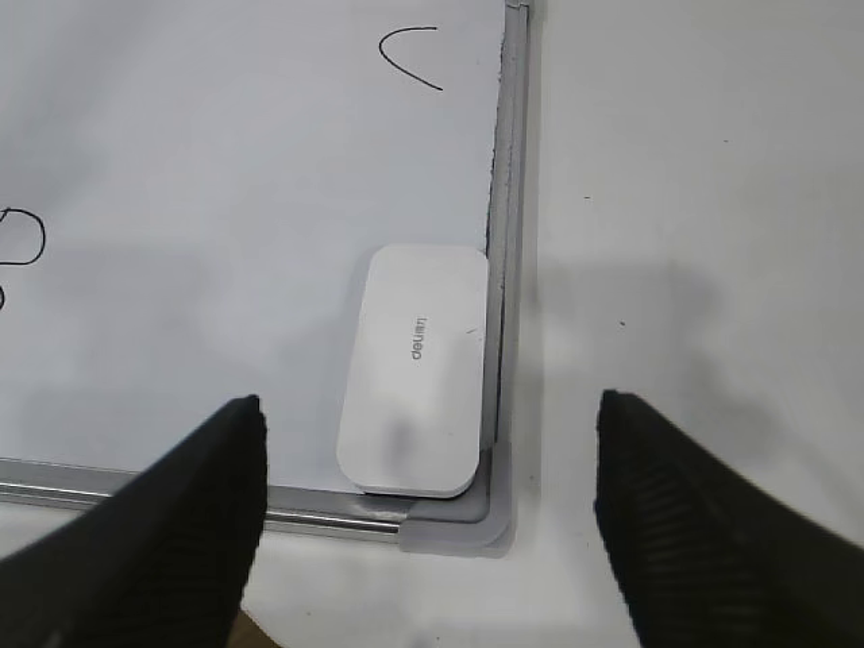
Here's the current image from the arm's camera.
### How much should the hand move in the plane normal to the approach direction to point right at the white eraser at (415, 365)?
The gripper should go 0.003 metres to the left and 0.083 metres down.

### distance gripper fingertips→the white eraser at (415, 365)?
0.190 metres in a straight line.

